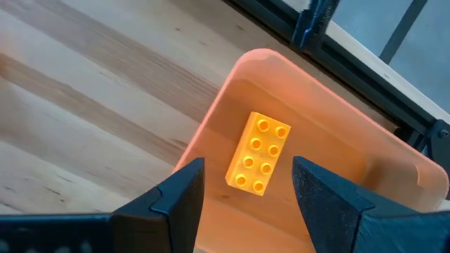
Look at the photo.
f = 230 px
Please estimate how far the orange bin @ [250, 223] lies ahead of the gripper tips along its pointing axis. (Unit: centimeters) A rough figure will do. 8 centimeters
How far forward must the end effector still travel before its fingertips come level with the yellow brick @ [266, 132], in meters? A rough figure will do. 0.08 meters
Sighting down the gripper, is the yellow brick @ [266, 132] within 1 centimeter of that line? No
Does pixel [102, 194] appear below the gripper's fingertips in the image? Yes
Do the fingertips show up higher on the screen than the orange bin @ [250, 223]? Yes
